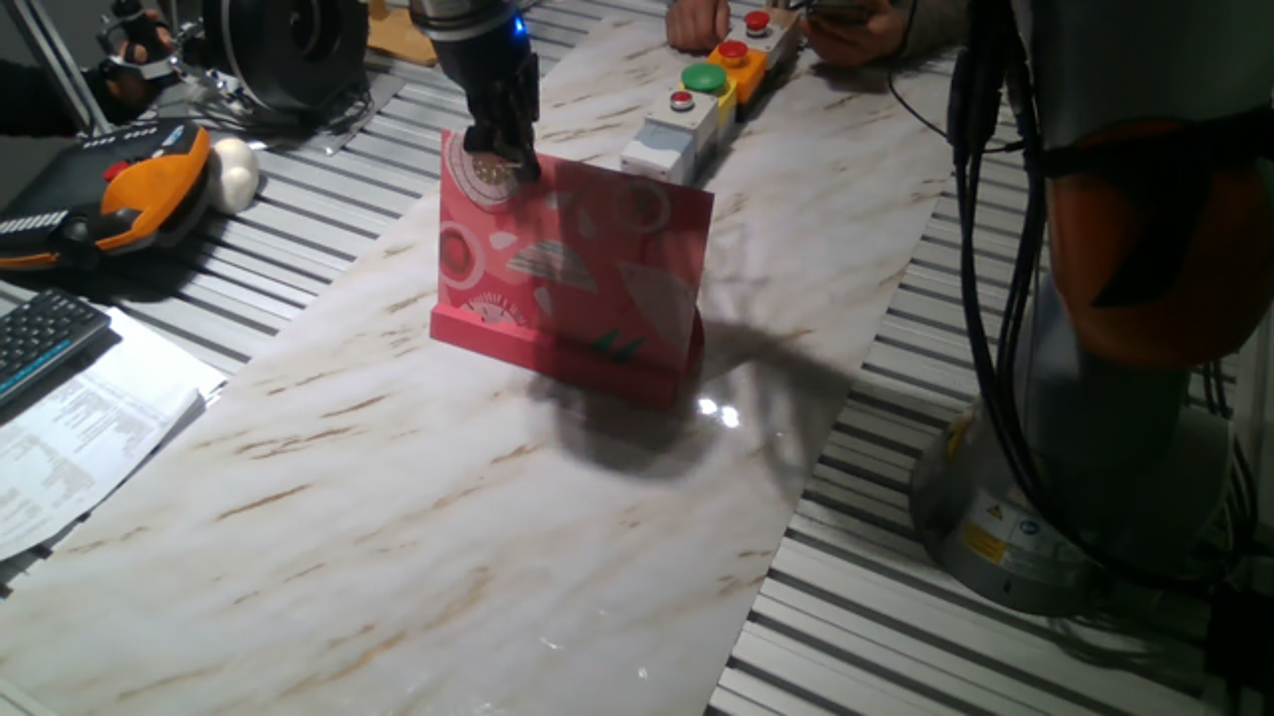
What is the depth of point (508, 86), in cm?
76.0
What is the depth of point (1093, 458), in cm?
65.9
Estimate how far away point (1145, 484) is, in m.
0.667
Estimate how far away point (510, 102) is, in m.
0.751
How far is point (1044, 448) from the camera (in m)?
0.674
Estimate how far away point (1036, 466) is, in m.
0.686
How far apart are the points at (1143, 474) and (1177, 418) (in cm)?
4.6
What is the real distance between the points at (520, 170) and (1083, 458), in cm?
51.4
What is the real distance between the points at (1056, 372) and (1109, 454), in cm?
6.8
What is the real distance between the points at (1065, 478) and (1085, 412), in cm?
5.2
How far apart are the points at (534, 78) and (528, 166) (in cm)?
7.6
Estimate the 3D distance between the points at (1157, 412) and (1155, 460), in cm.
3.5
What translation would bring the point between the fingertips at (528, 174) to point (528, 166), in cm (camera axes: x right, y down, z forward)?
0.3, -0.2, -2.3
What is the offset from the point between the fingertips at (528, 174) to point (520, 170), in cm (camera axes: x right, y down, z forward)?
-0.4, 0.2, -2.7
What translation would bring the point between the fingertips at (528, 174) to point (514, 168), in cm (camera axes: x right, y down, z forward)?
-0.9, 0.0, -2.7
